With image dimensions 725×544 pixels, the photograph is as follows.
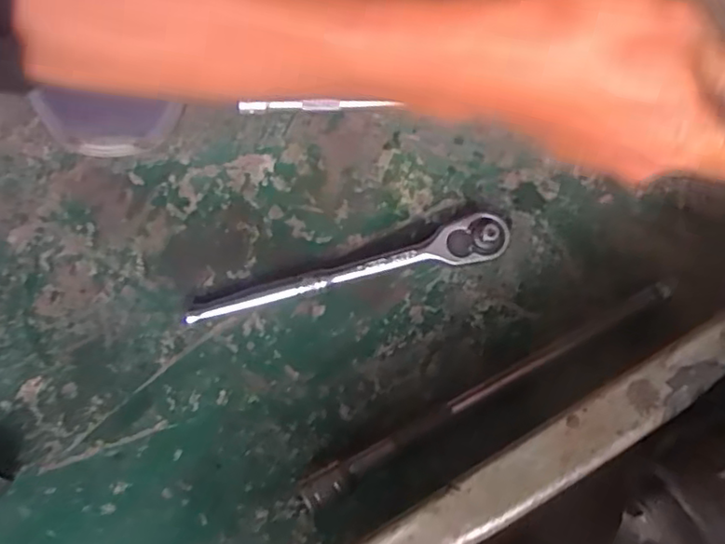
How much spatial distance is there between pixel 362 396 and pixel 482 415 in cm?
7.1

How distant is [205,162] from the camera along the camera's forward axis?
41.5 centimetres

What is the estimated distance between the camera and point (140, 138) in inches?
15.44

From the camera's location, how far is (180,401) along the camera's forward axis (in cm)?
37.1

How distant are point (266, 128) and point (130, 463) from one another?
21.9 centimetres

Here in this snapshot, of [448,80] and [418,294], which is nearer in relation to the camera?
[448,80]

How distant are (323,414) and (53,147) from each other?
0.781 feet

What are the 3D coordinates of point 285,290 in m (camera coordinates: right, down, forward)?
(-0.045, 0.011, 0.381)

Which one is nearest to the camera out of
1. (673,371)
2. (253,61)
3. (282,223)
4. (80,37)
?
(80,37)

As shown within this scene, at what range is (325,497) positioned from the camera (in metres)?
0.343

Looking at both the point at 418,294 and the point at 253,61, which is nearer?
the point at 253,61

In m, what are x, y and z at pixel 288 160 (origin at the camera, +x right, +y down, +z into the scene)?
(-0.048, -0.071, 0.419)

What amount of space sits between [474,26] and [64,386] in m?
0.293

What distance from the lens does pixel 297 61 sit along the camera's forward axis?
0.235 meters

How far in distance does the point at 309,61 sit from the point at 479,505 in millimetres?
183

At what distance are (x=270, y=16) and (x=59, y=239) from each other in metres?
0.234

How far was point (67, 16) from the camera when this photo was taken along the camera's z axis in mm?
205

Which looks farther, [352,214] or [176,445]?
[352,214]

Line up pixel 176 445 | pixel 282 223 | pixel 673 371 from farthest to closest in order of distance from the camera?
pixel 282 223 > pixel 176 445 > pixel 673 371

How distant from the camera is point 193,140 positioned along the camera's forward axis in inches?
16.52

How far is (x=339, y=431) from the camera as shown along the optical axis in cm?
37.1

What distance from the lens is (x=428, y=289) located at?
0.396 m

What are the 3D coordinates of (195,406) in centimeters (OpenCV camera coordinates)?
(-9.5, 7.7, 37.1)
